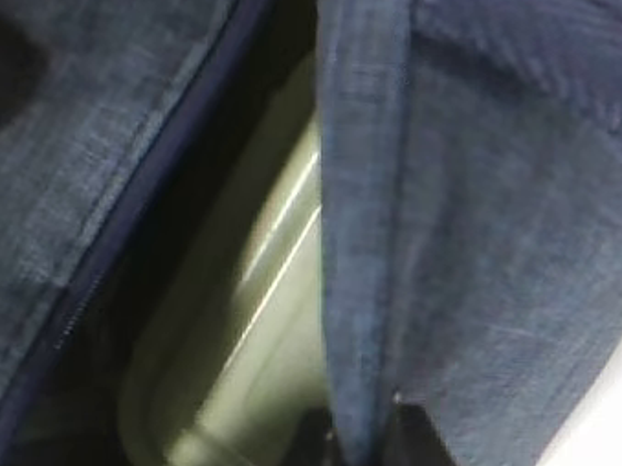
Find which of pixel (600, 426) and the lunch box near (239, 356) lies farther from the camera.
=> pixel (600, 426)
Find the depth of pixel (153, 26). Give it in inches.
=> 4.9
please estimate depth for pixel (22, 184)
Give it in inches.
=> 5.0
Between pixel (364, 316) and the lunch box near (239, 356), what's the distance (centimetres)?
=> 2.7
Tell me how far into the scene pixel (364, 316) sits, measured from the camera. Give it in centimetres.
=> 10.8
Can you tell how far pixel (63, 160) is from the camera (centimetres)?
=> 12.5
